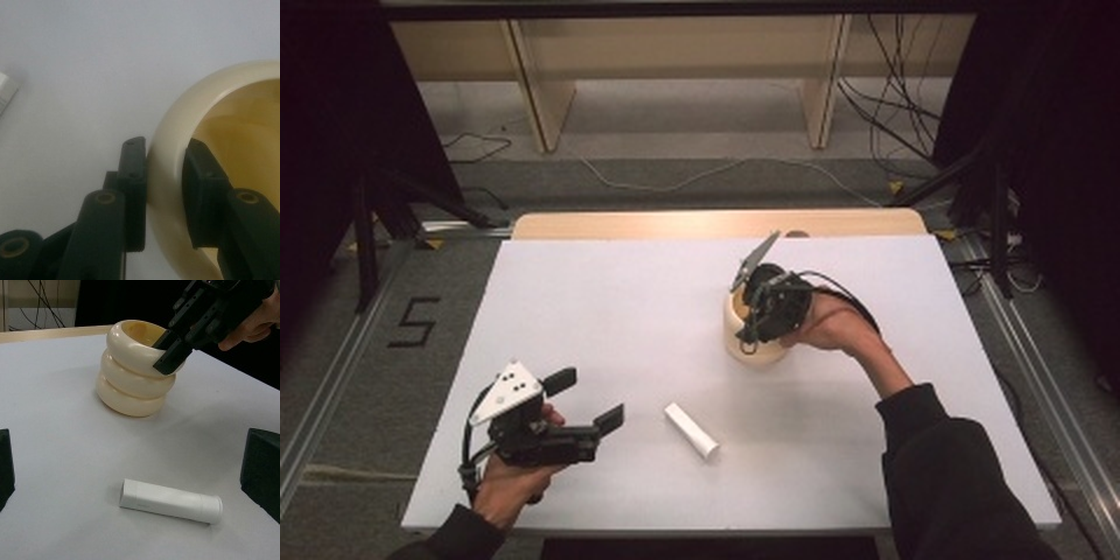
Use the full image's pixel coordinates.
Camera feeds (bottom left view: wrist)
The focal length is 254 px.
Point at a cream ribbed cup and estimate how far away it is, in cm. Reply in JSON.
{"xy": [131, 385], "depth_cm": 31.1}
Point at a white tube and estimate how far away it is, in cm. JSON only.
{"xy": [172, 502], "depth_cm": 22.4}
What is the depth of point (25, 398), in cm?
33.4
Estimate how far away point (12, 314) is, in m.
1.83
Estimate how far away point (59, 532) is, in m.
0.20
